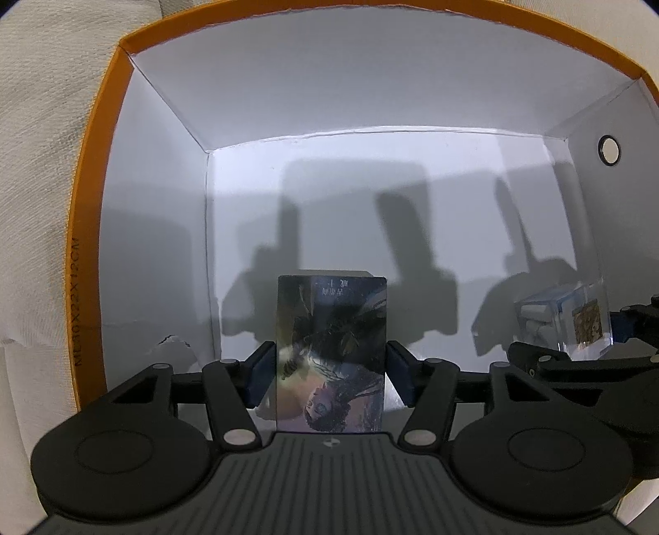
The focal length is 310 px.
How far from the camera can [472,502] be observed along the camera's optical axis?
40 mm

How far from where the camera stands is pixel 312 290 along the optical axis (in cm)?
14.7

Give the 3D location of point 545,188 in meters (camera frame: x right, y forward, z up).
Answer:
(0.160, 0.185, 0.068)

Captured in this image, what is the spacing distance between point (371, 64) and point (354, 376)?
0.491 ft

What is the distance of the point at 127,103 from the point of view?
3.93 inches

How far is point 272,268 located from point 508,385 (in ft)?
0.459

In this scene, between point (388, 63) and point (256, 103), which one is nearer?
point (388, 63)

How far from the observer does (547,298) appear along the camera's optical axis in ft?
0.503

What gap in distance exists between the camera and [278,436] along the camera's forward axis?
0.062 metres

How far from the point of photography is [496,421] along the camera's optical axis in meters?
0.061

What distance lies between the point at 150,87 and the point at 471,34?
0.517 feet

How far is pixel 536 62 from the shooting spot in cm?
10.9

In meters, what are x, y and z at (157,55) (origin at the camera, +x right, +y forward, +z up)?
(-0.077, 0.093, 0.098)

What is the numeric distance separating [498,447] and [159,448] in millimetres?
73

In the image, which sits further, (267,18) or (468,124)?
(468,124)

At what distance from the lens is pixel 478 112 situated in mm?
164

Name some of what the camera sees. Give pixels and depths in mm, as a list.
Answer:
- printed card box [332,354]: 138 mm

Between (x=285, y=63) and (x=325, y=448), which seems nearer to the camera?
(x=325, y=448)
